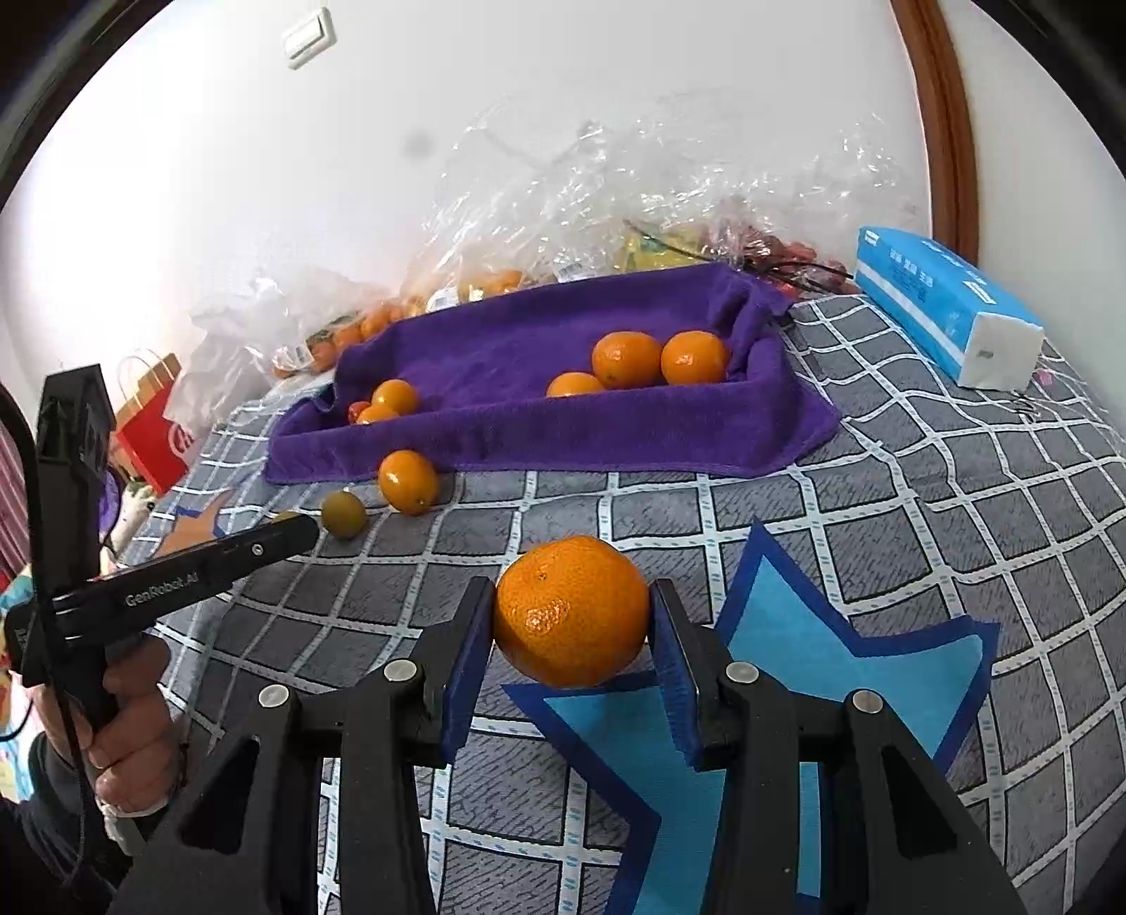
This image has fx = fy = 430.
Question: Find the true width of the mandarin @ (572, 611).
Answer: 3.9 cm.

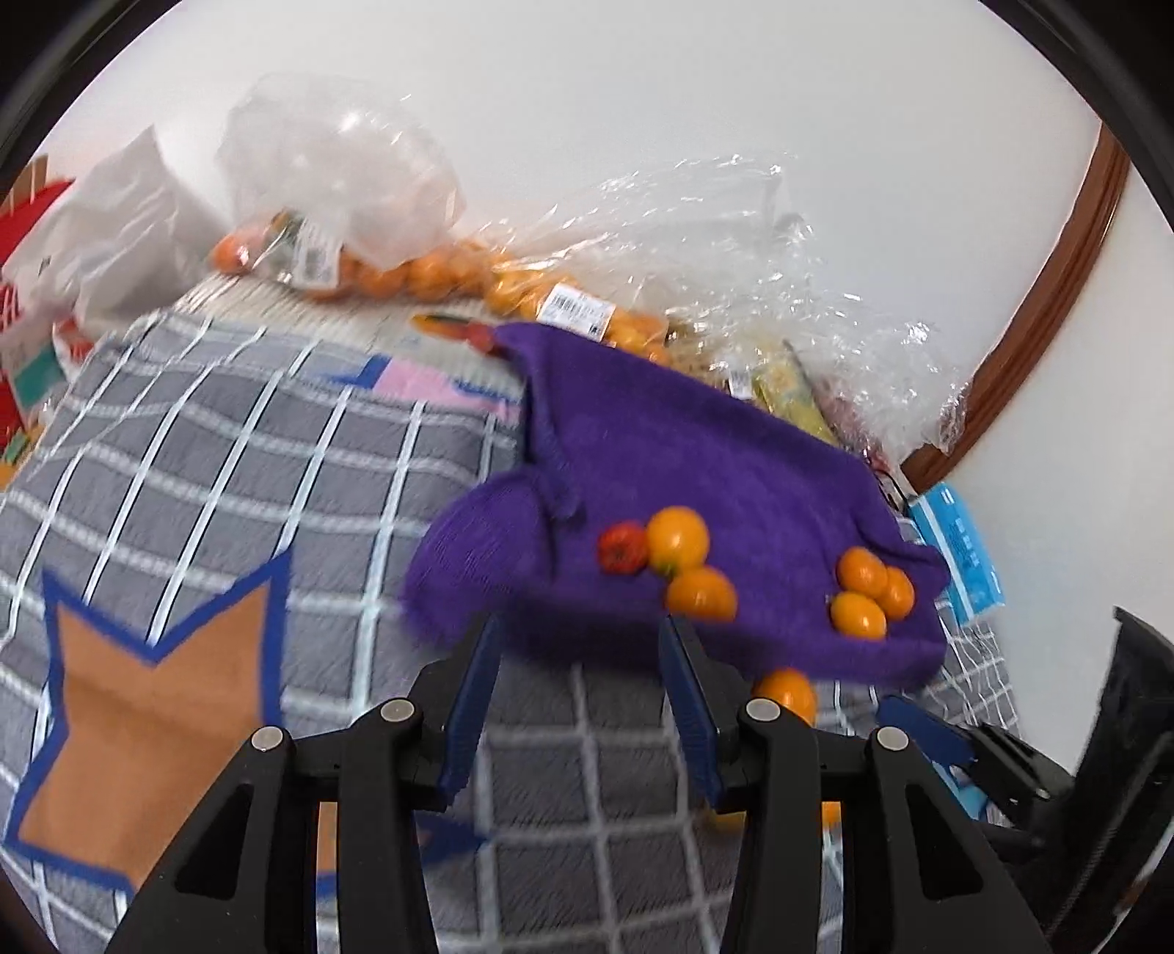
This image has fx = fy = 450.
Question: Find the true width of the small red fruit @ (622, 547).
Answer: 2.3 cm.

